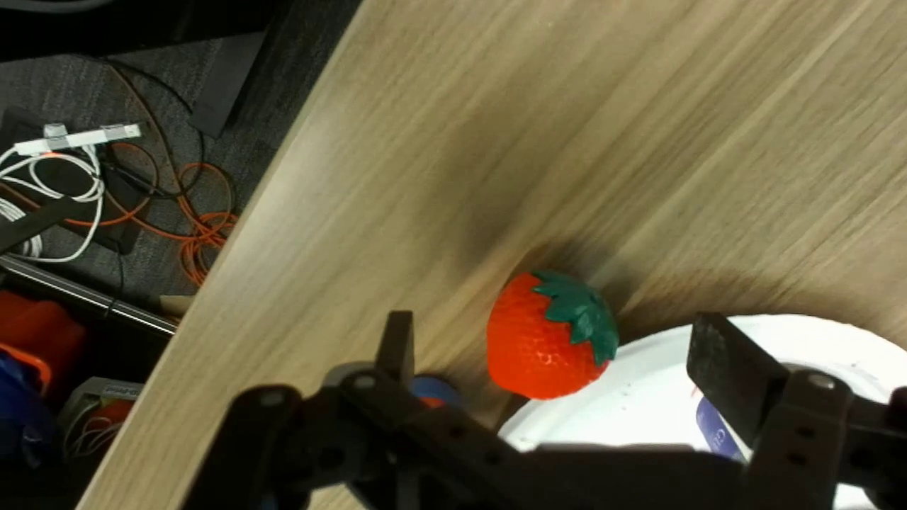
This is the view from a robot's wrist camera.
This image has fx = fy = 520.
will need to grip the strawberry, how wide is it
=> ~1.7 inches
Estimate depth: the strawberry.
=> ~6.7 inches
